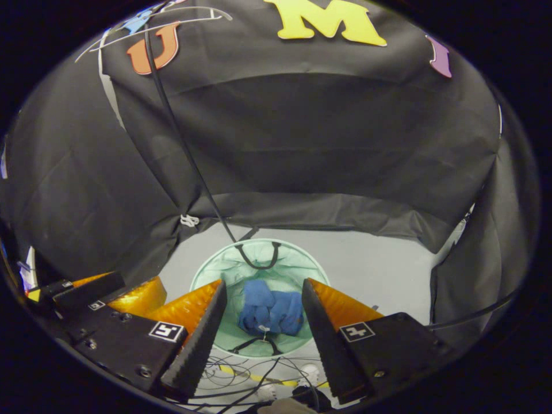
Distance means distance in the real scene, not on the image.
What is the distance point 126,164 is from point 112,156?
0.250ft

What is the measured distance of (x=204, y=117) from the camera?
493mm

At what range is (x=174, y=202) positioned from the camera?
770 millimetres

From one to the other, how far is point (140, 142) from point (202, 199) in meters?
0.396

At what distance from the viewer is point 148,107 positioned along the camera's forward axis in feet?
1.309

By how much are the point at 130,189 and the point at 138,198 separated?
73 millimetres

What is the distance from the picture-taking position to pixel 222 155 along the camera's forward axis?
0.626 meters

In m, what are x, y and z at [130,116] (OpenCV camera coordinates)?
(-0.470, -0.347, 0.395)

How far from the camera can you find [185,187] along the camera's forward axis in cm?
71.2

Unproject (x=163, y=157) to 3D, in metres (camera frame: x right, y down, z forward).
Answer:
(-0.411, -0.212, 0.569)

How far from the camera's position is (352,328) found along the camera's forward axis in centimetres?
7.3

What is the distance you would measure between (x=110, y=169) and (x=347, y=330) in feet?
2.901

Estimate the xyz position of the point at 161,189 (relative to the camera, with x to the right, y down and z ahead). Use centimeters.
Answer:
(-49.2, -8.9, 68.7)

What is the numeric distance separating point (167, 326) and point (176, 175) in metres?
0.708

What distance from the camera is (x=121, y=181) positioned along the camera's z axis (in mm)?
587

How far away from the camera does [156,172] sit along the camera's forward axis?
0.613 meters

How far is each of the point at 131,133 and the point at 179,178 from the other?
0.967 ft

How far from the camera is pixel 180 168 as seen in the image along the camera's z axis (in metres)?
0.632
